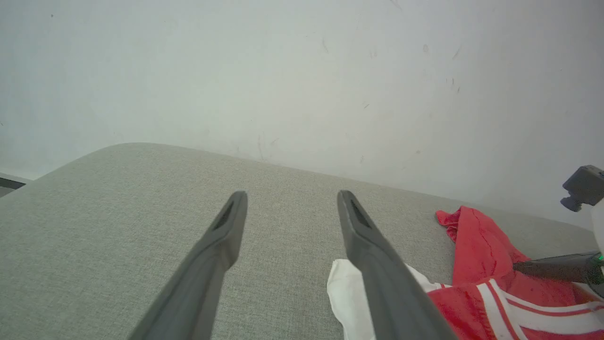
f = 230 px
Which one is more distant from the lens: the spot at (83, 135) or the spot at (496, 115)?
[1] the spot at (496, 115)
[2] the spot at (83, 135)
2
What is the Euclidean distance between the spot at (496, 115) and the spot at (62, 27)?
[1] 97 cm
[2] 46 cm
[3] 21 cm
1
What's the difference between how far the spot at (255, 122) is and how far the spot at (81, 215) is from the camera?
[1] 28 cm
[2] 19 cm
1
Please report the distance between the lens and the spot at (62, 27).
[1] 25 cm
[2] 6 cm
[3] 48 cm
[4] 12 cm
3
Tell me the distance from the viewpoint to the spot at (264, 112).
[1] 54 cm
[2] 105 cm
1
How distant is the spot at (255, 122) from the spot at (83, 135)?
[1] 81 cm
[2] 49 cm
2
